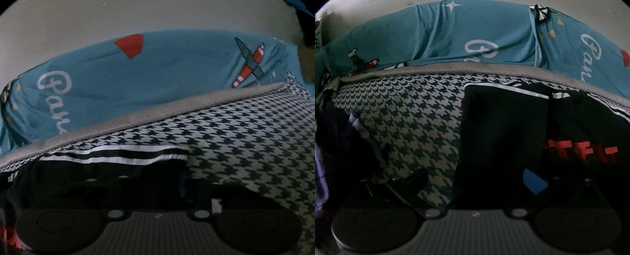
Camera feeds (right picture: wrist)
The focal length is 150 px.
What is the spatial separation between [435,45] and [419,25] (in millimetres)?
71

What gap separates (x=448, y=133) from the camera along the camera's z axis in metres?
0.201

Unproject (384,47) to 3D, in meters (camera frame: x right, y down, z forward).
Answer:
(-0.240, -0.232, 0.281)

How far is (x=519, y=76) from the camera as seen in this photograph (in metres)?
0.287

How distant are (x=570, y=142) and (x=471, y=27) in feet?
0.968

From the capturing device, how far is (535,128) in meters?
0.182

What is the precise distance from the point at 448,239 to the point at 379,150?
156mm

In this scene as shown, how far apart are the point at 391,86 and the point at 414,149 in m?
0.178

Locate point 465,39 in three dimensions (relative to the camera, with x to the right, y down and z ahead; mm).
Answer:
(-24, -211, 277)

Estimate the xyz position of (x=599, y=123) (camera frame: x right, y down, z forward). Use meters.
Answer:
(0.231, -0.022, 0.204)

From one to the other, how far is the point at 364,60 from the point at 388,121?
281 mm

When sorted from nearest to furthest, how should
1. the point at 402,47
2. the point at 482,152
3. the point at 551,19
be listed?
the point at 482,152, the point at 551,19, the point at 402,47

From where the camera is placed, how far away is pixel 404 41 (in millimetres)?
276

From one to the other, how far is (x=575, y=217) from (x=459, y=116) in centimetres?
19.7

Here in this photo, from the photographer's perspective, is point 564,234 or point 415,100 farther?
point 415,100

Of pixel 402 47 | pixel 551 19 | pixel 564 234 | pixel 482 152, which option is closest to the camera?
pixel 564 234

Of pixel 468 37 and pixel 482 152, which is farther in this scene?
pixel 468 37

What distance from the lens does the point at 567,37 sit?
0.237 meters

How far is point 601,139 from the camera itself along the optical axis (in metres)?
0.188

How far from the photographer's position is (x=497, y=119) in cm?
19.0

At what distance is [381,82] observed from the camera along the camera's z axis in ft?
0.932

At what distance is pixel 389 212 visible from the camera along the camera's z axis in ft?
0.183
